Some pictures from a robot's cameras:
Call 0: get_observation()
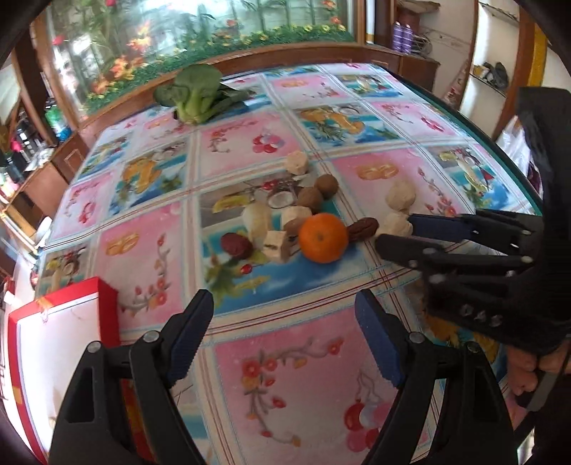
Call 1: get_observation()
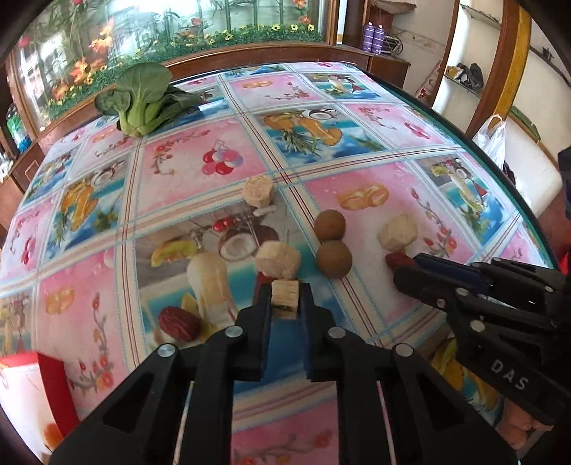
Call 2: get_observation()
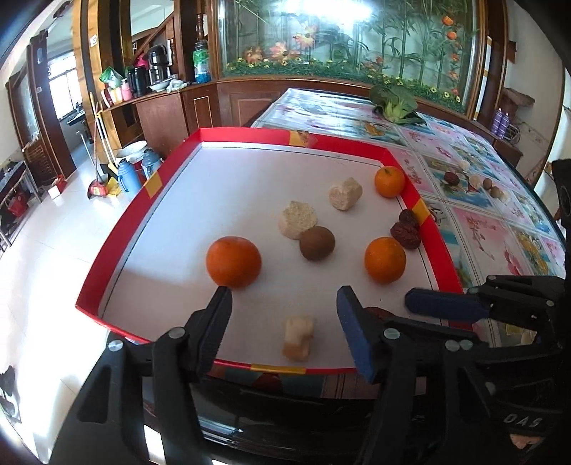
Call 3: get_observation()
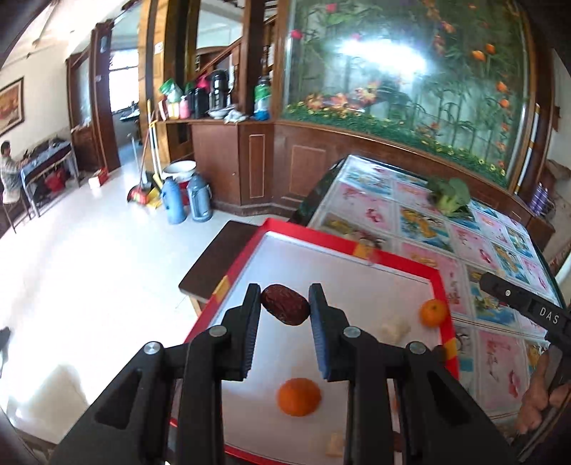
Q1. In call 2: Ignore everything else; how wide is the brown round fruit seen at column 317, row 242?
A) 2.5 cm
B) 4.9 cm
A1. A) 2.5 cm

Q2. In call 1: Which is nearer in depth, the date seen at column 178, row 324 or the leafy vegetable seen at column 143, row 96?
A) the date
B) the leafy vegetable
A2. A) the date

